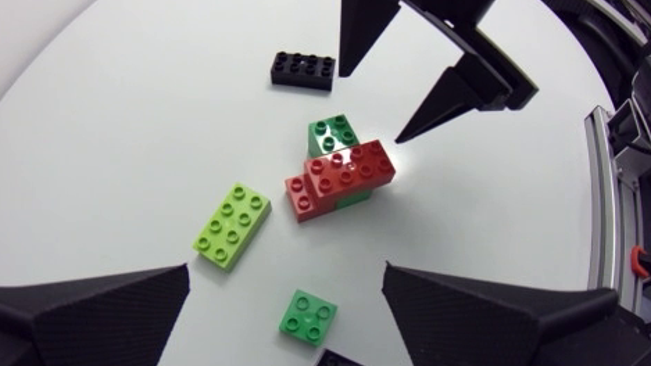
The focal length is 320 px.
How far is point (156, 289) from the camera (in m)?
0.089
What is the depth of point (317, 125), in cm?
24.5
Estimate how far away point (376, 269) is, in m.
0.233
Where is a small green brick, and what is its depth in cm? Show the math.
Position in the image: (240, 214)
Edge pixels: (209, 260), (256, 193)
Span in pixels = sqrt((256 - 209)**2 + (260 - 193)**2) = 82 px
True span ~ 6.2 cm
Distance = focal length * true span / span in pixels = 320 * 6.2 / 82 = 24.2 cm
